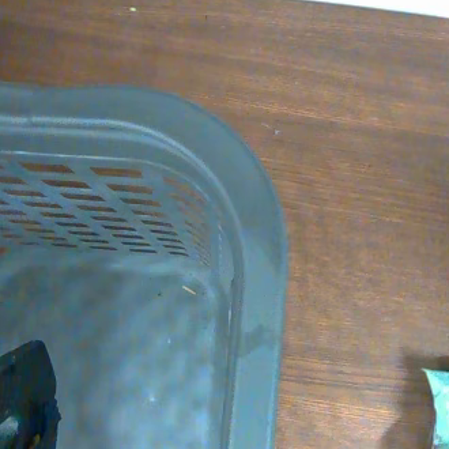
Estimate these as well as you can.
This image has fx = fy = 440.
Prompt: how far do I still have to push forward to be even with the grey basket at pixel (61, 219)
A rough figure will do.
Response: 21 cm

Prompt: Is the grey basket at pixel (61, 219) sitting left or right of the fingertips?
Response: left

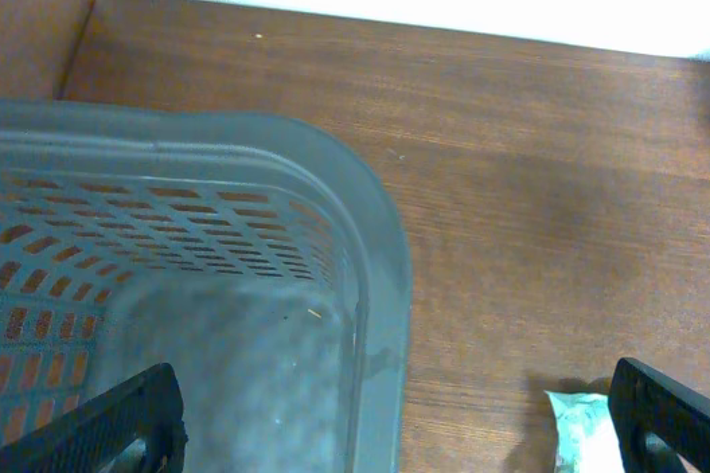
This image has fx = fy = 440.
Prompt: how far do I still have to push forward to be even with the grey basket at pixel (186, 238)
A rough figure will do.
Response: 20 cm

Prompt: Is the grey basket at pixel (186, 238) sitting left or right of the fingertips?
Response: left

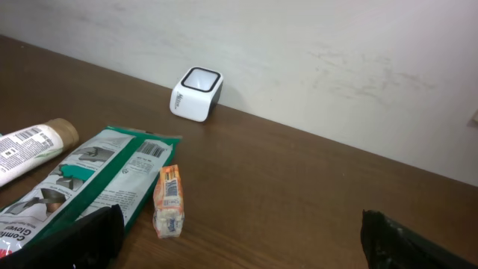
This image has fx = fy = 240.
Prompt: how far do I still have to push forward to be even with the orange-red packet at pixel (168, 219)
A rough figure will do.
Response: 13 cm

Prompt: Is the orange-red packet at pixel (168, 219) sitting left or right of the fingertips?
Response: left

